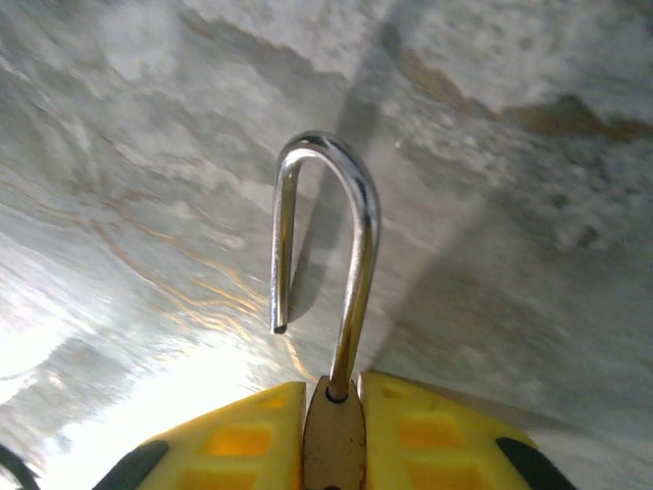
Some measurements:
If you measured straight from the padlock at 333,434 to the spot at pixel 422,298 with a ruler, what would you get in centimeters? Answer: 3.2 centimetres.
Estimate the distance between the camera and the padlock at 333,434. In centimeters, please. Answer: 7.7 centimetres.
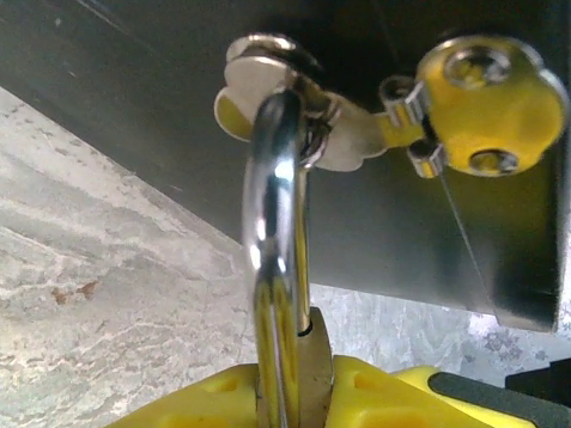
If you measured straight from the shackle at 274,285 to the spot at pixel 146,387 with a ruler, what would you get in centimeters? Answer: 9.9 centimetres.
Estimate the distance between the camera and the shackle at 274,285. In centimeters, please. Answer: 6.2 centimetres.
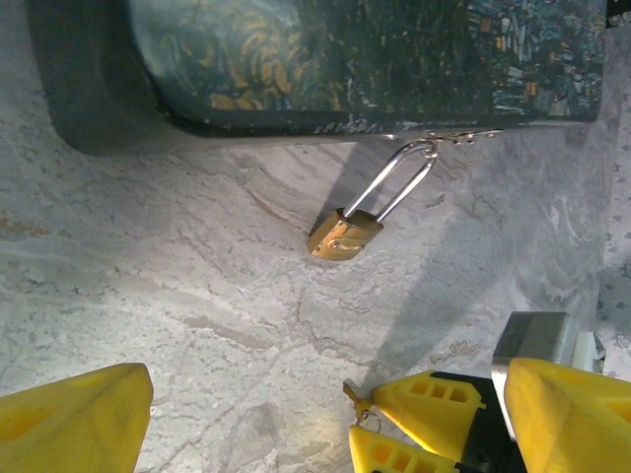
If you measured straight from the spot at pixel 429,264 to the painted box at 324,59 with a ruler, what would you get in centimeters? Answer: 20.7 centimetres.
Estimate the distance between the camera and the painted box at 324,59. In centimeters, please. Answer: 8.0 centimetres.
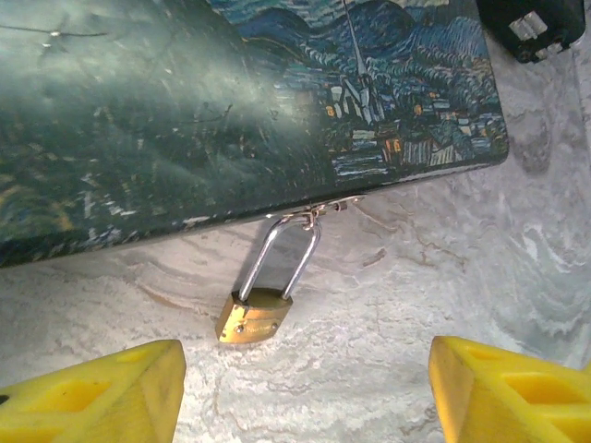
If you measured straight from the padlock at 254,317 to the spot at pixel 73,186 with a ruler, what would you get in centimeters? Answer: 10.5 centimetres.
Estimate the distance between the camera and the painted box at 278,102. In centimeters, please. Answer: 10.4 centimetres.
